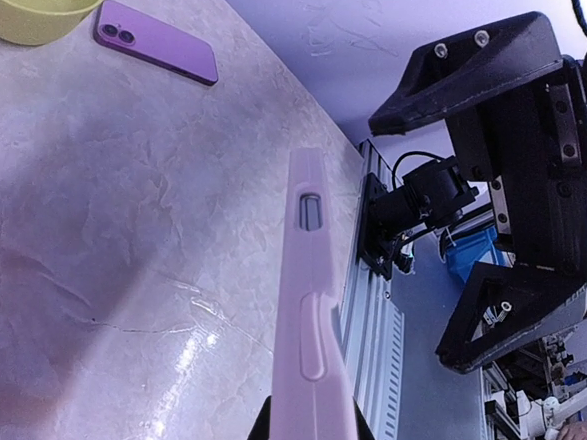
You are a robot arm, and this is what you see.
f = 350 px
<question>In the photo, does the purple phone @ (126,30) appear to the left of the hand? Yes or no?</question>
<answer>Yes</answer>
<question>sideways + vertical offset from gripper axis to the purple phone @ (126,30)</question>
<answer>Shift 16.9 centimetres left and 14.3 centimetres up.</answer>
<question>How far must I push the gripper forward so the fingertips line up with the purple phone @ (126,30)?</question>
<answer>Around 26.4 centimetres forward.</answer>
